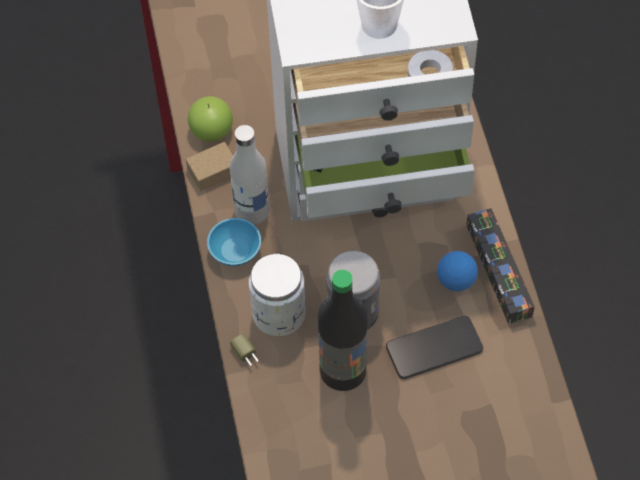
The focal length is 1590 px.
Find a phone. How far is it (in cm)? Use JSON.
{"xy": [434, 347], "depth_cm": 257.4}
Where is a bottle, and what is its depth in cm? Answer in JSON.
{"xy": [342, 335], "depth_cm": 238.3}
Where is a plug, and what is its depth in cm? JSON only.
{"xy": [243, 348], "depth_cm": 256.1}
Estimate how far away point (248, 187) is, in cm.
260.8
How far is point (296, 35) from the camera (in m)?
2.366
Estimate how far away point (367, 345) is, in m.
2.587
